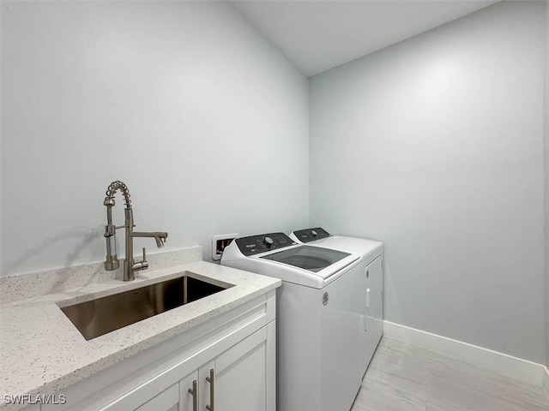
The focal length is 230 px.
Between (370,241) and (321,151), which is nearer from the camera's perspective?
(370,241)

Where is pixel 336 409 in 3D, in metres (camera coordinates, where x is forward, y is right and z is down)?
(1.25, 0.33, 1.09)

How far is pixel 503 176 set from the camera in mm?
1684

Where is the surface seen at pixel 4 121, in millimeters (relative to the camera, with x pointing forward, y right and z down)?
(859, -987, -309)

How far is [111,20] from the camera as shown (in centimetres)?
113

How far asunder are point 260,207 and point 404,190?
1284 millimetres

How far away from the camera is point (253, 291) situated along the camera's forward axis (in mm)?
995

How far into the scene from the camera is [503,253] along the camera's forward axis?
1.69 metres

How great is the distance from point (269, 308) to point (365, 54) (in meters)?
2.43

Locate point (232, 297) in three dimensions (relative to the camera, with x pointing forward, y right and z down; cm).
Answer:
(92, -17, 36)

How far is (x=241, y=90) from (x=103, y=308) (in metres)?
1.62

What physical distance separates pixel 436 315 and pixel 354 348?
0.98 metres

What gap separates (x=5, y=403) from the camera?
43 cm

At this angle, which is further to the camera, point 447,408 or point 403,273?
point 403,273

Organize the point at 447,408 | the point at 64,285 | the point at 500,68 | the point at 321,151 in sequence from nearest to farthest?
the point at 64,285 → the point at 447,408 → the point at 500,68 → the point at 321,151

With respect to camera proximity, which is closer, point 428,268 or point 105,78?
point 105,78

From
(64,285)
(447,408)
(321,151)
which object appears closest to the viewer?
(64,285)

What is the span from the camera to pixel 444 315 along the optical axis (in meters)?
1.91

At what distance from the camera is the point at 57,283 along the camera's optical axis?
96cm

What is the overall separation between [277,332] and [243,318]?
366 millimetres

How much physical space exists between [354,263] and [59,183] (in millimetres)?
1555

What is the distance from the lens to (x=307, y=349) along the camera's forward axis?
113cm

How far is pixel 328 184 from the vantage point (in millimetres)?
2527
